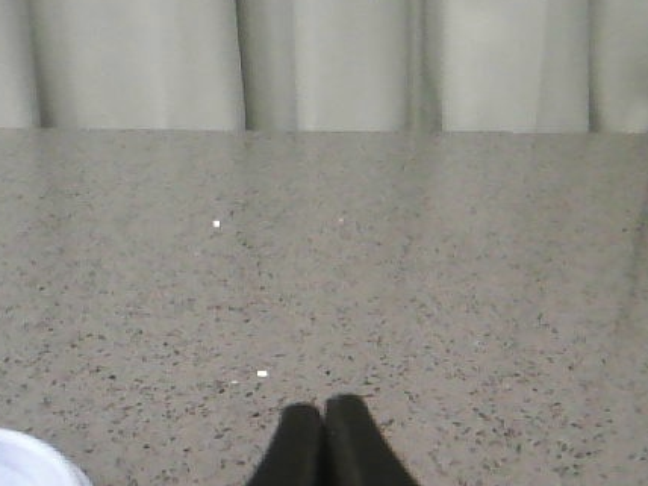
estimated depth of the spot at pixel (167, 309) = 34 cm
the spot at pixel (445, 441) camera distance = 26 cm
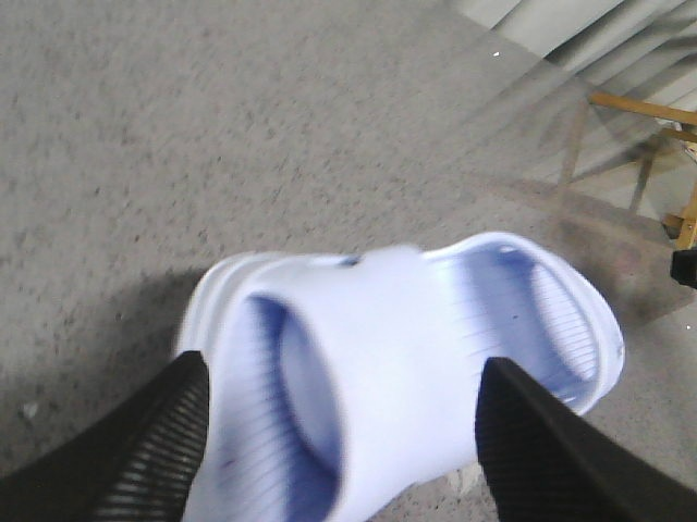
estimated depth of the spot at pixel (371, 163) = 38 cm
the spot at pixel (282, 147) camera distance = 32 cm
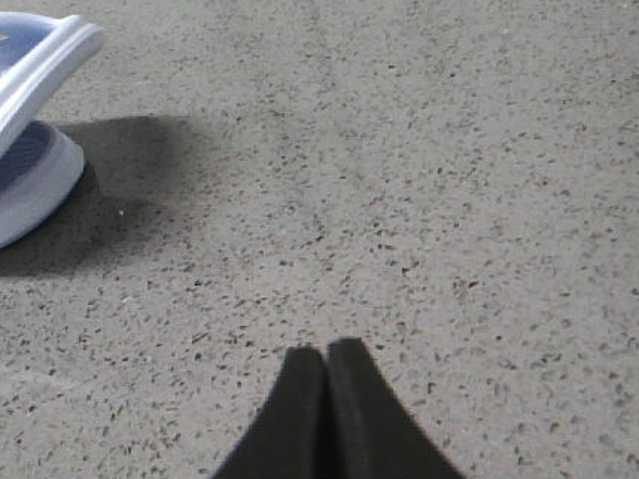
estimated depth of the spot at pixel (359, 397) = 9 cm
the spot at pixel (57, 412) camera distance = 24 cm
